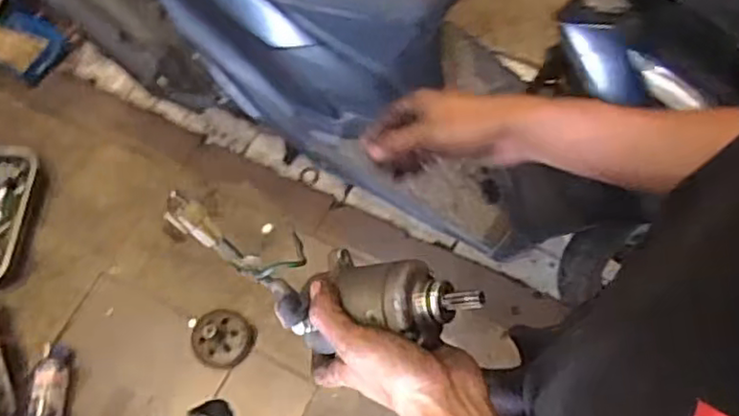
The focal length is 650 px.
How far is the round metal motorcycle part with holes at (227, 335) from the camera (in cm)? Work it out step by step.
Opposite edges: (190, 338), (256, 338)
Physical span ~ 15.5 cm
Span in the image = 256 - 190 = 66 px
Distance from the camera = focal length * physical span / span in the image = 650 * 15.5 / 66 = 152.7 cm
